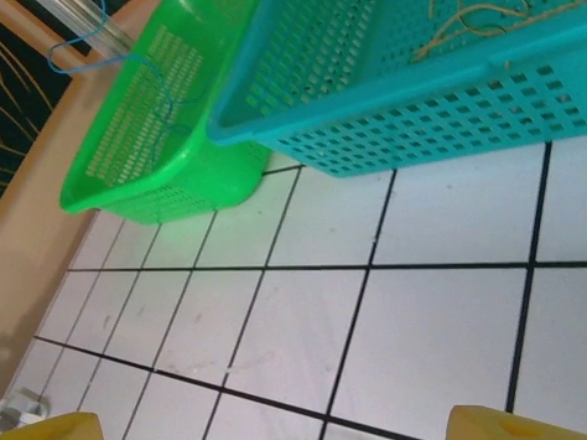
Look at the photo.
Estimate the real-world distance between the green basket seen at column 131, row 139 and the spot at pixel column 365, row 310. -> 41.0 cm
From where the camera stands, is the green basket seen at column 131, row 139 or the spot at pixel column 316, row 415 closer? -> the spot at pixel column 316, row 415
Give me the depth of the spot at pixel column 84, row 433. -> 8.2 cm
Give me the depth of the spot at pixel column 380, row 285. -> 31.1 cm
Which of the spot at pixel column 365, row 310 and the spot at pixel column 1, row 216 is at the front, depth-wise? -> the spot at pixel column 365, row 310
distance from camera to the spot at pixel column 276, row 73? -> 38.2 cm
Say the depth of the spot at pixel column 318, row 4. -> 42.3 cm
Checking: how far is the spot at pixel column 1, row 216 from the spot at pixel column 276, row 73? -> 52.0 cm
